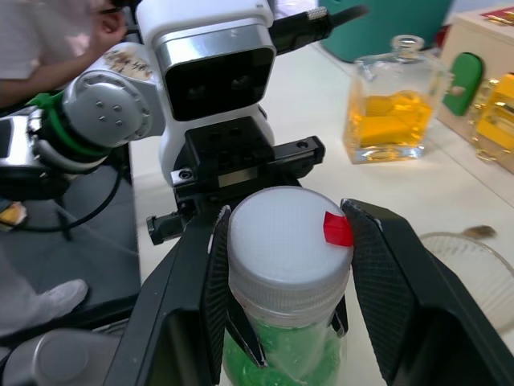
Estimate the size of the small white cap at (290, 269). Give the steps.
Actual size ≈ 4.4 cm
Edge pixels: (290, 186), (290, 326)
Size in the image = 326 − 186 = 140 px
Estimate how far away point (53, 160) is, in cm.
24.7
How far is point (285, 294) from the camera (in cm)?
8.3
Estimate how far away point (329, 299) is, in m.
0.09
